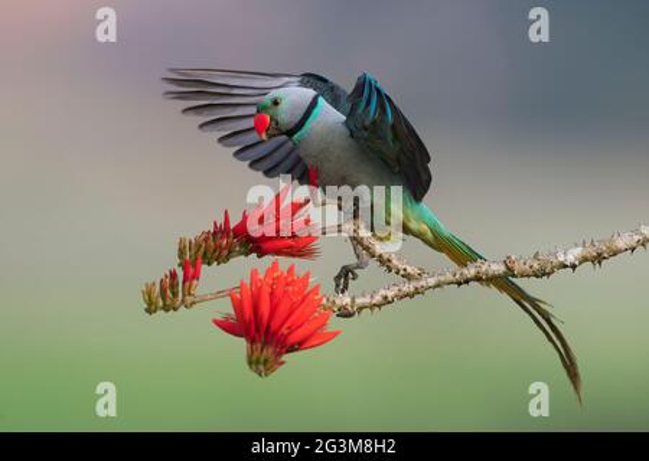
The actual length of the parakeet @ (341, 153) is close to 45.9 centimeters.
The distance between the lens and the parakeet @ (341, 153) is 102.3 centimeters.
The width of the parakeet @ (341, 153) is 18.3 centimeters.
